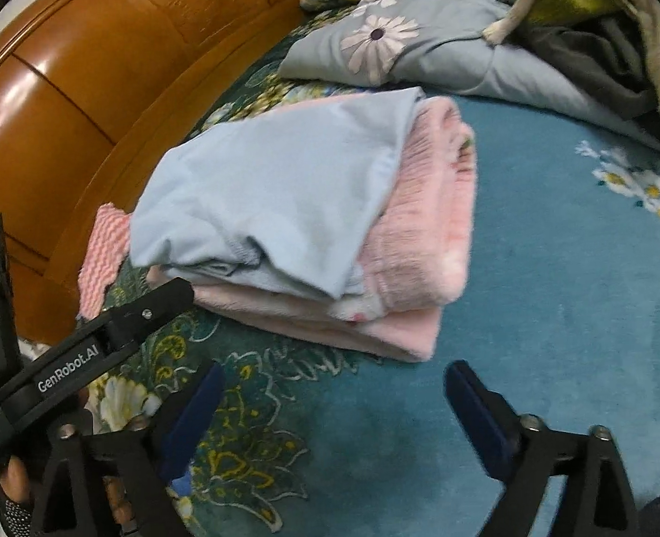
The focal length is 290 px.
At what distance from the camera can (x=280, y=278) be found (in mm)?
163

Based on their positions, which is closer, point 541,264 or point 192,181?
point 541,264

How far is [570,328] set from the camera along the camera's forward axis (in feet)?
0.509

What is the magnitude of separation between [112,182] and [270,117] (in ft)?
1.340

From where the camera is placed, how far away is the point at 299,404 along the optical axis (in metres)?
0.204

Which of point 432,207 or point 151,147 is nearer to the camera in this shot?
point 432,207

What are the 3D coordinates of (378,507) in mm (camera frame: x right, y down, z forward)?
(34, 165, 147)

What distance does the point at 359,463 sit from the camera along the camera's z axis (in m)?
0.168

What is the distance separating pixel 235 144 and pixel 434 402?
0.904 ft

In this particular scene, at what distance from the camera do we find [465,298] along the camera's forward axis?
0.651 ft

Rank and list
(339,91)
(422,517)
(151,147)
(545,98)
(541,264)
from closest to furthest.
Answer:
(422,517) < (541,264) < (545,98) < (339,91) < (151,147)

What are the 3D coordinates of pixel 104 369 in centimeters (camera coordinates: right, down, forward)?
(-9.3, 4.0, 8.6)

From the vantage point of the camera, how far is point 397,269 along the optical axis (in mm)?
137

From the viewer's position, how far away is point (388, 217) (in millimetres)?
146

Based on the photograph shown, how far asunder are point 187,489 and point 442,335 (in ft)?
0.908

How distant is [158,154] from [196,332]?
0.437 meters

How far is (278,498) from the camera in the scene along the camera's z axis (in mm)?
170

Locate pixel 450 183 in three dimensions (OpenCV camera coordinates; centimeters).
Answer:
(7.6, -5.4, 16.6)

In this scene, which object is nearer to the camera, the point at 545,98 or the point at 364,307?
the point at 364,307

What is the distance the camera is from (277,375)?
0.221 metres

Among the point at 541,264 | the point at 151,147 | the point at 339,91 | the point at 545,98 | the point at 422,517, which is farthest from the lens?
the point at 151,147

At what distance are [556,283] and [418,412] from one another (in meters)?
0.147

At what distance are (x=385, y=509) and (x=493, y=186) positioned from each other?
0.283 meters
